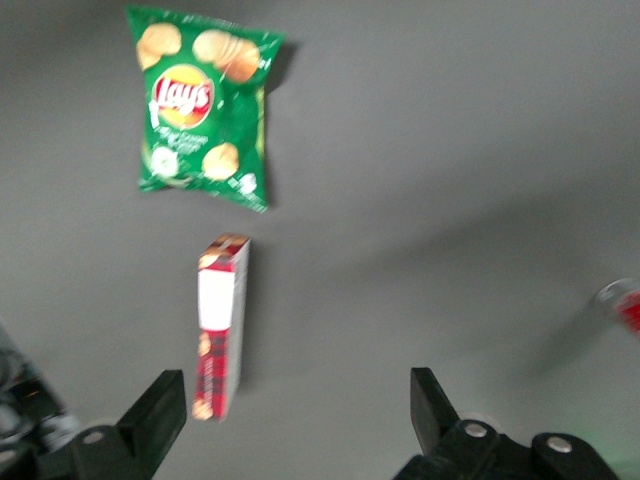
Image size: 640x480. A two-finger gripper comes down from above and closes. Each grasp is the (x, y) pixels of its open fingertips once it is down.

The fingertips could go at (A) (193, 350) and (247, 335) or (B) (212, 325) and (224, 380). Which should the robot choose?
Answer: A

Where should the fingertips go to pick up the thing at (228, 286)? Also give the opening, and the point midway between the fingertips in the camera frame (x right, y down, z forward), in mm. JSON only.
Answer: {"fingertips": [[200, 330], [241, 337]], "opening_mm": 54, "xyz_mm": [-133, 116, 504]}

